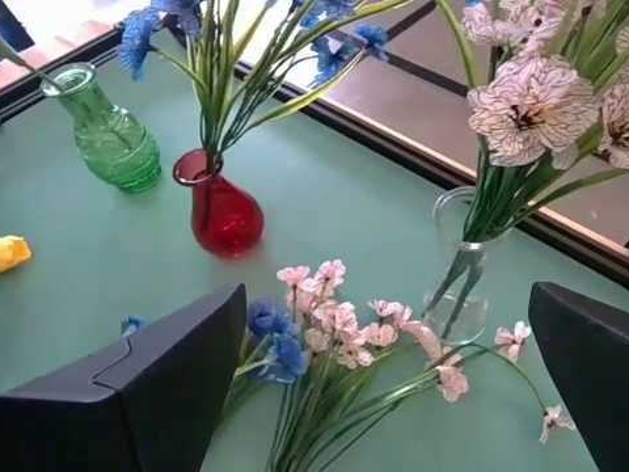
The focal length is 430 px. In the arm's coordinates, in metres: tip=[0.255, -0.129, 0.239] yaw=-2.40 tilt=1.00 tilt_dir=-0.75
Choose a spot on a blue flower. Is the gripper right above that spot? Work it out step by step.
Blue flower: at (131, 34)
Going straight down, the gripper lands at: (413, 461)
Offset right in the picture ~ -0.132 m
Offset up in the picture ~ 0.166 m
Picture right, in the arm's axes = (cos(yaw), sin(yaw)) = (cos(-2.40), sin(-2.40)) = (-0.737, -0.675)
Picture up, in the arm's axes = (-sin(yaw), cos(yaw)) = (0.675, -0.737)
Move = offset right * picture right + offset up * picture up = -0.132 * (-0.737, -0.675) + 0.166 * (0.675, -0.737) = (0.209, -0.033) m
New position = tip + move = (0.255, -0.129) + (0.209, -0.033) = (0.464, -0.162) m
Distance to move = sqrt(0.209**2 + (-0.033)**2) = 0.212 m
Lined up (within 0.02 m)? 0.212 >= 0.02, so no
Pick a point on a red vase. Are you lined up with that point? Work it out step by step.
Red vase: at (227, 216)
Going straight down, the gripper lands at: (413, 461)
Offset right in the picture ~ -0.154 m
Offset up in the picture ~ 0.192 m
Picture right, in the arm's axes = (cos(yaw), sin(yaw)) = (cos(-2.40), sin(-2.40)) = (-0.737, -0.675)
Picture up, in the arm's axes = (-sin(yaw), cos(yaw)) = (0.675, -0.737)
Move = offset right * picture right + offset up * picture up = -0.154 * (-0.737, -0.675) + 0.192 * (0.675, -0.737) = (0.243, -0.038) m
New position = tip + move = (0.255, -0.129) + (0.243, -0.038) = (0.498, -0.167) m
Distance to move = sqrt(0.243**2 + (-0.038)**2) = 0.246 m
Lined up (within 0.02 m)? 0.246 >= 0.02, so no
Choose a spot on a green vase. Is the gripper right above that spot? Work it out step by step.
Green vase: at (114, 139)
Going straight down, the gripper lands at: (413, 461)
Offset right in the picture ~ -0.278 m
Offset up in the picture ~ 0.277 m
Picture right, in the arm's axes = (cos(yaw), sin(yaw)) = (cos(-2.40), sin(-2.40)) = (-0.737, -0.675)
Picture up, in the arm's axes = (-sin(yaw), cos(yaw)) = (0.675, -0.737)
Move = offset right * picture right + offset up * picture up = -0.278 * (-0.737, -0.675) + 0.277 * (0.675, -0.737) = (0.392, -0.016) m
New position = tip + move = (0.255, -0.129) + (0.392, -0.016) = (0.647, -0.145) m
Distance to move = sqrt(0.392**2 + (-0.016)**2) = 0.392 m
Lined up (within 0.02 m)? 0.392 >= 0.02, so no
